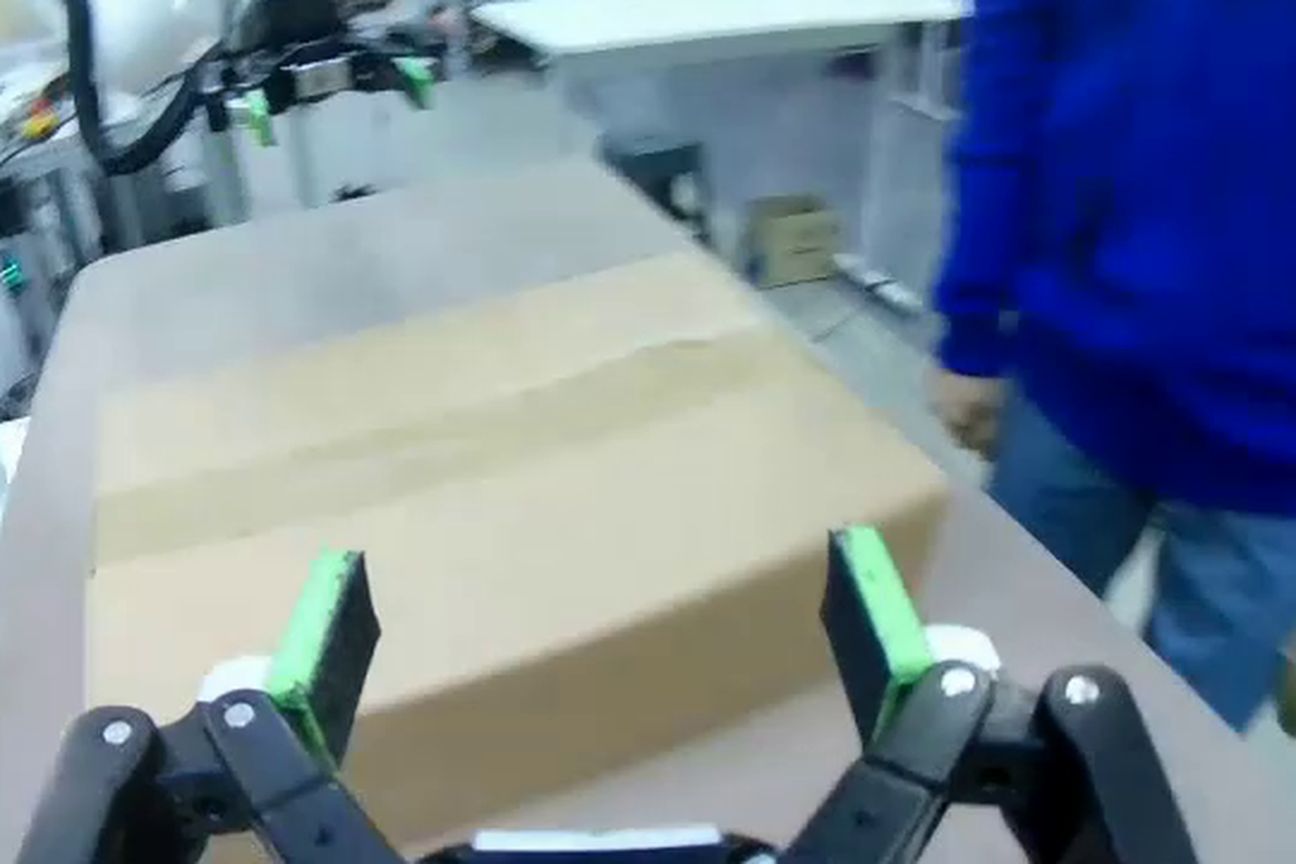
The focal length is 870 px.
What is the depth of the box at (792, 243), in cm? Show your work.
True size ~ 25.4 cm
Edge pixels: (792, 195), (792, 283)
Size in the image = 283 - 195 = 88 px
Distance from the camera = focal length * true size / size in the image = 870 * 25.4 / 88 = 251.1 cm
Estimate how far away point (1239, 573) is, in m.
0.459
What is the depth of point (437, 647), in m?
0.273
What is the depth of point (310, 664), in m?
0.109
